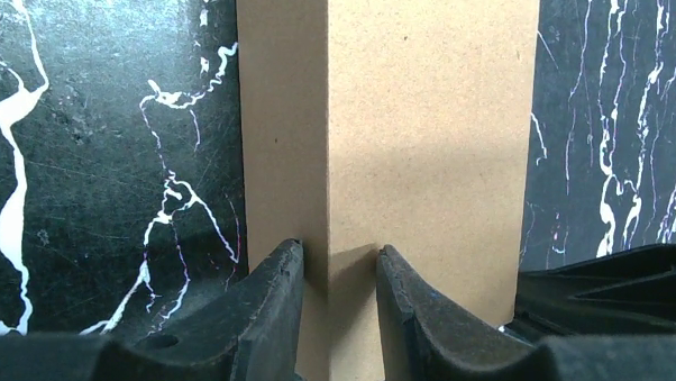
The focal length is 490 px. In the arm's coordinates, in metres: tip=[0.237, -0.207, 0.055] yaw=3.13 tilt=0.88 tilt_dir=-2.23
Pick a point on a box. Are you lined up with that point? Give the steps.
Box: at (417, 90)
Spot straight below the gripper: (337, 253)
Gap right in the image ≈ 0.022 m
Gap up in the image ≈ 0.048 m
Image right, in the arm's axes = (cos(yaw), sin(yaw)) = (cos(3.13), sin(3.13)) = (-1.000, 0.012)
Image up, in the arm's axes = (-sin(yaw), cos(yaw)) = (-0.012, -1.000)
Move = gap right * image right + gap up * image up = 0.022 * (-1.000, 0.012) + 0.048 * (-0.012, -1.000) = (-0.023, -0.048) m
New position = tip + move = (0.237, -0.207) + (-0.023, -0.048) = (0.214, -0.255) m
Distance to move = sqrt((-0.023)^2 + (-0.048)^2) = 0.053 m
Lined up (within 0.02 m)? 0.053 >= 0.02, so no
